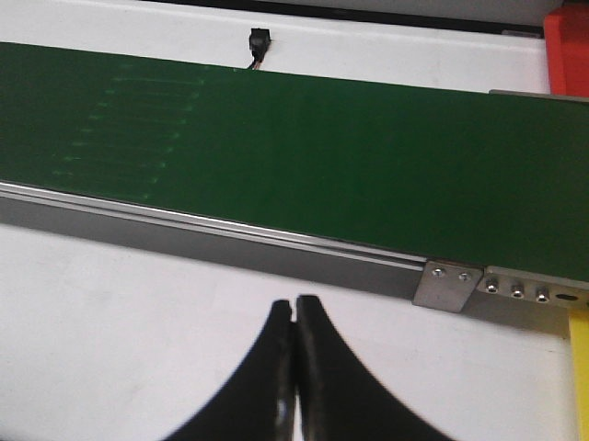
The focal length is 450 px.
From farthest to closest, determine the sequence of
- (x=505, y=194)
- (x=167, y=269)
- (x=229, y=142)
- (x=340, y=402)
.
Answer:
1. (x=167, y=269)
2. (x=229, y=142)
3. (x=505, y=194)
4. (x=340, y=402)

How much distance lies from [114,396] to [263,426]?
0.961ft

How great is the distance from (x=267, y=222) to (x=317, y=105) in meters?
0.109

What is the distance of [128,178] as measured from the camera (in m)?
0.322

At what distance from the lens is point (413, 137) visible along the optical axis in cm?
32.2

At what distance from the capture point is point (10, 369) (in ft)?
1.067

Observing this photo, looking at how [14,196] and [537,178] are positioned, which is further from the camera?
[14,196]

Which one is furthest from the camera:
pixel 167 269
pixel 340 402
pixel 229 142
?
pixel 167 269

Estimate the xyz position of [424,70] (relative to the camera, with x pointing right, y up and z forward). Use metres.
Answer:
(0.129, 0.143, 0.461)

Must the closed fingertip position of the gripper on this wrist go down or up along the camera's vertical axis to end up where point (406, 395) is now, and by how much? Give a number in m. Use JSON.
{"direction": "down", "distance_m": 0.088}

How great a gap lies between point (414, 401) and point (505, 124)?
0.199 meters

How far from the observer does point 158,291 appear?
1.148 feet

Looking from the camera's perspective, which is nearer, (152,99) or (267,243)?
(267,243)

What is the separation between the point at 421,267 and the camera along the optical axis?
280mm

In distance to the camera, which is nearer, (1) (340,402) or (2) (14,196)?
(1) (340,402)

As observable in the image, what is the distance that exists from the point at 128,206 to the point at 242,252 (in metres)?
0.088

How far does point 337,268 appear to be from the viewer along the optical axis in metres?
0.346

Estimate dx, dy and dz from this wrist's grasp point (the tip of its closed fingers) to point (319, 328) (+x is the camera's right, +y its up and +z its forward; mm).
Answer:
(4, 7, -23)

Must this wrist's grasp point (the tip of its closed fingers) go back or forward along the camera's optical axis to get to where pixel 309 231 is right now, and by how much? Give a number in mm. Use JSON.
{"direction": "forward", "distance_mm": 171}

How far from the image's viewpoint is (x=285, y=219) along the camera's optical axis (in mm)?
295

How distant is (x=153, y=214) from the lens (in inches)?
12.24

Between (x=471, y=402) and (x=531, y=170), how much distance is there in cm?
15.6

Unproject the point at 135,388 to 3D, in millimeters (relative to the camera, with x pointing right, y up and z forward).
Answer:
(-112, -122, 314)

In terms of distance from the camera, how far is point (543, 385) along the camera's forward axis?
292 millimetres

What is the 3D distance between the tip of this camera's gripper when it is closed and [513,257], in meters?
0.196

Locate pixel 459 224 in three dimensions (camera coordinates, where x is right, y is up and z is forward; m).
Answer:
(0.101, -0.008, 0.282)

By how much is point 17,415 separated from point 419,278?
287 millimetres
